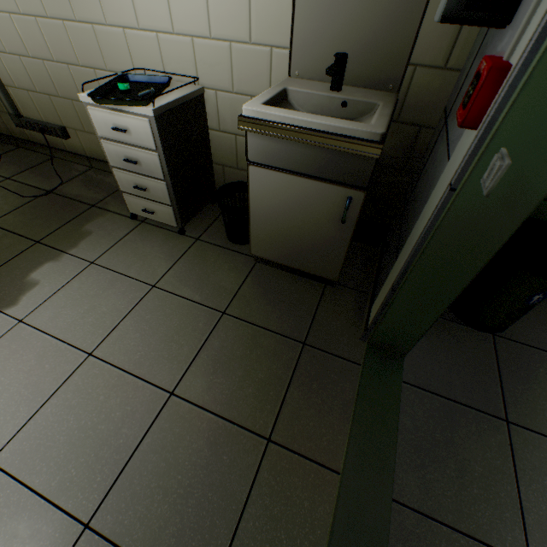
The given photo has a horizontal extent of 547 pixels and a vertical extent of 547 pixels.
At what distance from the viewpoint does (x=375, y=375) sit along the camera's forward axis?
4.51 ft

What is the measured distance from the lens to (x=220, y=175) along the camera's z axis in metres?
2.19

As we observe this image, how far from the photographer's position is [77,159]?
2.69 meters

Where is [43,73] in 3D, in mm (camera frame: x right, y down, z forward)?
(-1831, -1586, 2174)

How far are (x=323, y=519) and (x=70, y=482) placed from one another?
98cm

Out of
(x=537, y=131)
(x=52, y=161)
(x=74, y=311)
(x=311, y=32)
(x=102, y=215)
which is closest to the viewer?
(x=537, y=131)

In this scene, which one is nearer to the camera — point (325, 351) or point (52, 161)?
point (325, 351)

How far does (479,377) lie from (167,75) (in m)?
2.58

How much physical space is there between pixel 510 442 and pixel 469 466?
0.25m

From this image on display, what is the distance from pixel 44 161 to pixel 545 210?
4.06m

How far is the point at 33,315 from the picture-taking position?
5.09 ft

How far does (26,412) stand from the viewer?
122 centimetres

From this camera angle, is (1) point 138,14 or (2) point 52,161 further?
(2) point 52,161

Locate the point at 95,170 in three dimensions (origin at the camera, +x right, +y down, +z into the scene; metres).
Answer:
(-1.73, -1.00, 2.66)

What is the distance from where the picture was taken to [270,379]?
1.37 m

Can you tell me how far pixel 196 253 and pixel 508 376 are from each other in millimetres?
1977

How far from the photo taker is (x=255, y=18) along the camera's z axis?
4.66 ft

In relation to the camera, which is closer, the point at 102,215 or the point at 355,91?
the point at 355,91

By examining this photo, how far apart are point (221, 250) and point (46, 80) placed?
6.65 feet

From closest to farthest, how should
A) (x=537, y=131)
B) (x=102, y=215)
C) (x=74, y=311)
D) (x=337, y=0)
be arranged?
(x=537, y=131)
(x=337, y=0)
(x=74, y=311)
(x=102, y=215)

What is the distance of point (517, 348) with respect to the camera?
154 cm

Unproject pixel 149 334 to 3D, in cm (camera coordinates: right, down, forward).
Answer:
(-68, 34, 150)

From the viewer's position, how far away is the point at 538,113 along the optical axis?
63cm
